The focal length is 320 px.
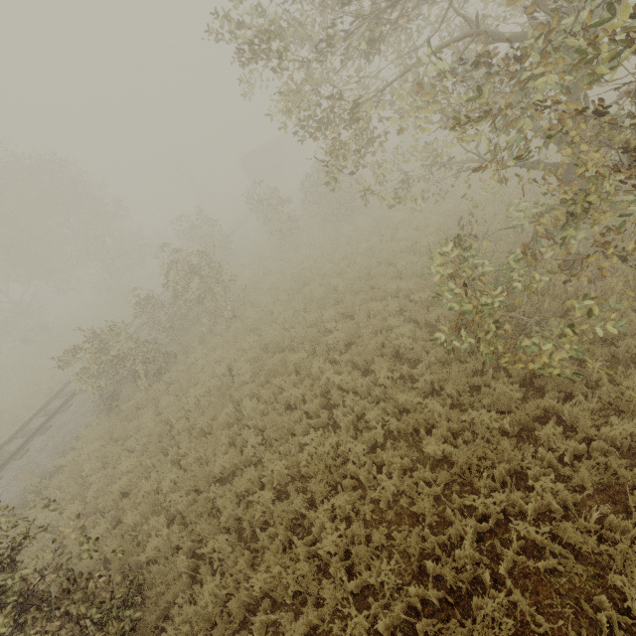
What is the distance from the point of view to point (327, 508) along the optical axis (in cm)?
622

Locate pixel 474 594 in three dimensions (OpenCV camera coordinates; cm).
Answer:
(224, 396, 455)

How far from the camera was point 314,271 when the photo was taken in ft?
47.3

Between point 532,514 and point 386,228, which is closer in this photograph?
point 532,514

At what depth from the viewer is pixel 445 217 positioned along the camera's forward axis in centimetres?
1443

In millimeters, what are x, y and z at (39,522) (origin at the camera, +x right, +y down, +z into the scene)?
(-7821, 5730, 8922)

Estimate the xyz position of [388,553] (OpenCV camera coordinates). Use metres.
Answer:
(1.18, 3.97, 5.37)

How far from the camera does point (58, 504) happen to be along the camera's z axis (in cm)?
981

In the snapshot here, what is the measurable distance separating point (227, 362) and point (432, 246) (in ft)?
29.4

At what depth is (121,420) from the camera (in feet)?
39.1

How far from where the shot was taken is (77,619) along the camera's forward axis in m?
4.46

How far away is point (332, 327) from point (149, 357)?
23.7 feet

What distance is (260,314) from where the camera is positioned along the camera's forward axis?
44.7ft

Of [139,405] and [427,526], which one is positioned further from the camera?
[139,405]

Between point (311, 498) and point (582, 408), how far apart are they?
5444 mm

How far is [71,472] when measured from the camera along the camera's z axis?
10.4 meters

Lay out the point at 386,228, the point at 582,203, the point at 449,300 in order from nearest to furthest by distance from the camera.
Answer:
the point at 582,203, the point at 449,300, the point at 386,228

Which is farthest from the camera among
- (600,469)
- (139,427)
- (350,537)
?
(139,427)

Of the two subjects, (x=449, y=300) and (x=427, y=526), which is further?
(x=449, y=300)

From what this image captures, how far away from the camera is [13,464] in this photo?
1144cm

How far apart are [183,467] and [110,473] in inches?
92.2

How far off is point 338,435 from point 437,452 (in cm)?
217
